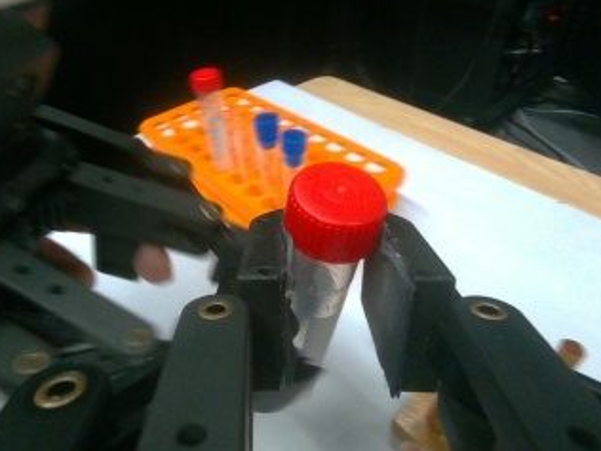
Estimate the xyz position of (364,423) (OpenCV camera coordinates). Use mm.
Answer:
(35, 111, 232)

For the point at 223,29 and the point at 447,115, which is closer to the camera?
the point at 223,29

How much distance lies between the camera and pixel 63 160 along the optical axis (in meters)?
0.132

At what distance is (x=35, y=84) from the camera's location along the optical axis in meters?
0.129

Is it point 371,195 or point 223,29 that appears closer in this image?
point 371,195

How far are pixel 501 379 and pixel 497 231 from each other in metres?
0.319

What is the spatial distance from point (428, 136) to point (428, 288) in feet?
1.512

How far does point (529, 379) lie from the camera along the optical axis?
0.178 ft

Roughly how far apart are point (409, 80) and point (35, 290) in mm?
1626

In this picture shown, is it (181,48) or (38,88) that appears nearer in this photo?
(38,88)

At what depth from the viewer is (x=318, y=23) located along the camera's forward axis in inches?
61.25

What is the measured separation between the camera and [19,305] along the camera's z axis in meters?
0.101

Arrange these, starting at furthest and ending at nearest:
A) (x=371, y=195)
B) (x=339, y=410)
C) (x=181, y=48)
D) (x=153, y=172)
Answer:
1. (x=181, y=48)
2. (x=339, y=410)
3. (x=153, y=172)
4. (x=371, y=195)

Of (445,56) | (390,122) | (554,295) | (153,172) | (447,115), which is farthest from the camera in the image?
(447,115)

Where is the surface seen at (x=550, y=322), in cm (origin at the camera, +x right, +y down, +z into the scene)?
(16.4, 6.4, 27.6)

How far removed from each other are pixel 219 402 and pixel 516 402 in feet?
0.118

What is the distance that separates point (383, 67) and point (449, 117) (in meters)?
0.313

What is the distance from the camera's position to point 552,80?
1.877 m

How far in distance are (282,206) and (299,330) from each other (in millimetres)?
204

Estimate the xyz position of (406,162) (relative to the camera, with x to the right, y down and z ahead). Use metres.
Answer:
(0.107, -0.064, 0.425)

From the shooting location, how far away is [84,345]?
9.8 cm

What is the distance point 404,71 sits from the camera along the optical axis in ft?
5.065

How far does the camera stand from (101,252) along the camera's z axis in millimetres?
162
